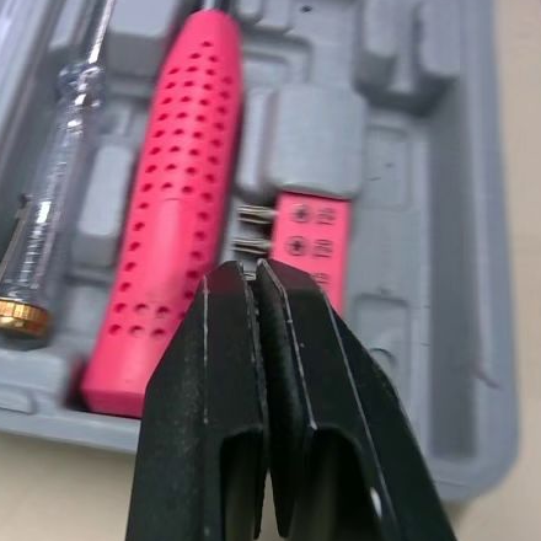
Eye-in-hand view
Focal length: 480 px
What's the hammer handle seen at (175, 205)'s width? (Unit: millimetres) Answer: Roughly 22 mm.
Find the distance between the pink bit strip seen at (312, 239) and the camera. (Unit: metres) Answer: Roughly 0.109 m.
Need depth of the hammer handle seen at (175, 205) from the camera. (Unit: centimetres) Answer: Roughly 10.8 cm.
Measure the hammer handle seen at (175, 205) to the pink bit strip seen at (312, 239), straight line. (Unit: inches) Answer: Roughly 1.3 in.
